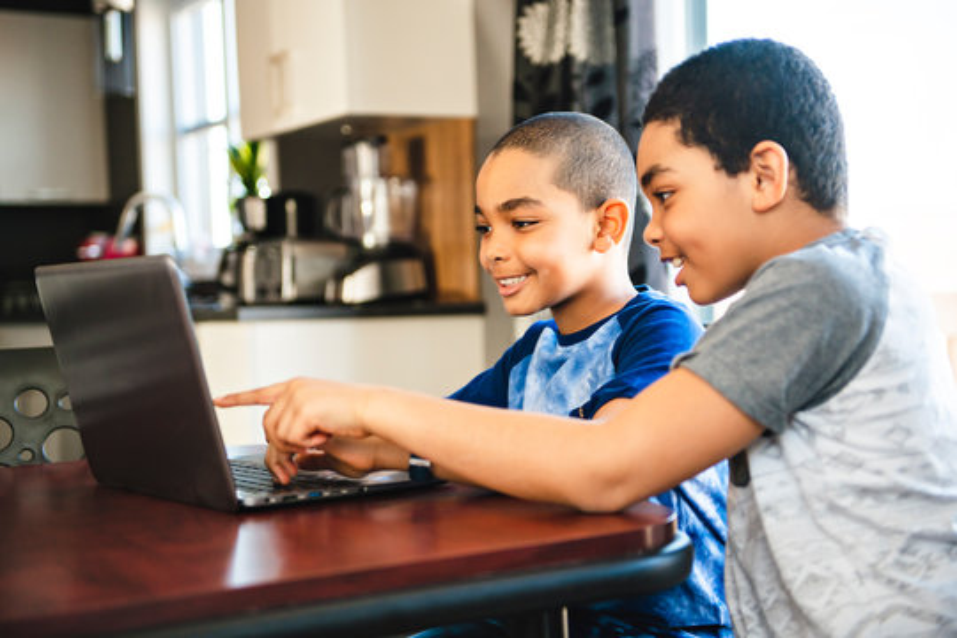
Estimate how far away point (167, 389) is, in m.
1.053
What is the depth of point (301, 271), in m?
3.488
